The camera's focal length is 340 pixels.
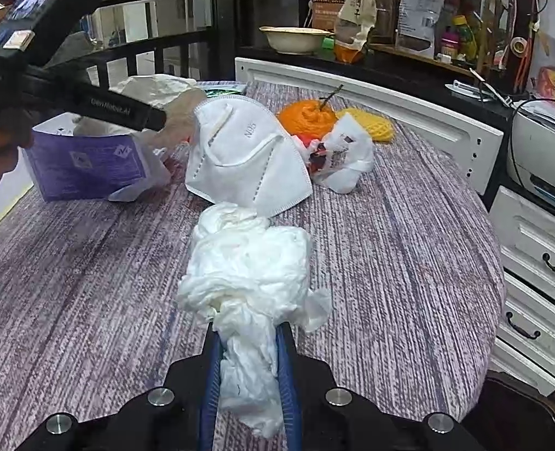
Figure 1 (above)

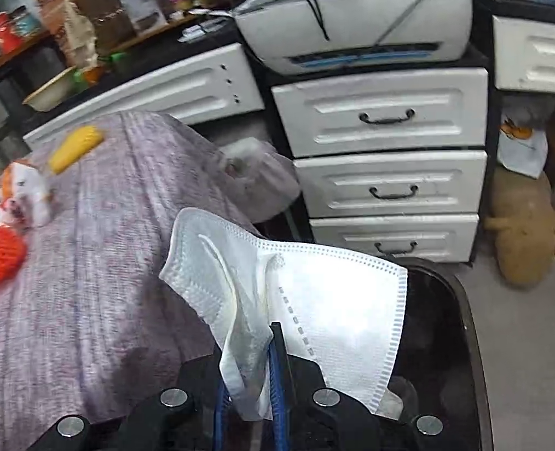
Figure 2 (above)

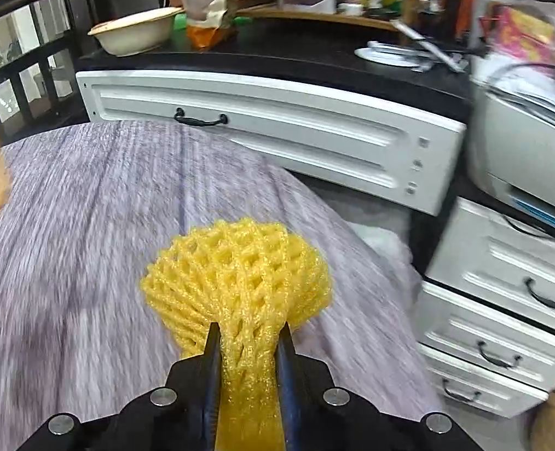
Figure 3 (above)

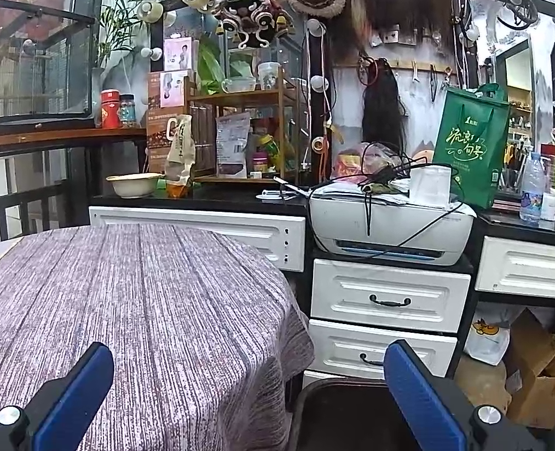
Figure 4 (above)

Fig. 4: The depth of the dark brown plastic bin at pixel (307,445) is 50.2cm.
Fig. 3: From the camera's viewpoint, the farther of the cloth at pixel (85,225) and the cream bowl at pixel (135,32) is the cream bowl.
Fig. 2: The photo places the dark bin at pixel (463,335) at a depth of 27.4cm.
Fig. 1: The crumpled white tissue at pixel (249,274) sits 12.2cm from the camera.
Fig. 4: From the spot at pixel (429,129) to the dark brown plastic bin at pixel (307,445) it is 107.5cm.
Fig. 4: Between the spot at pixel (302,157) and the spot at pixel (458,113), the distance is 57.0cm.
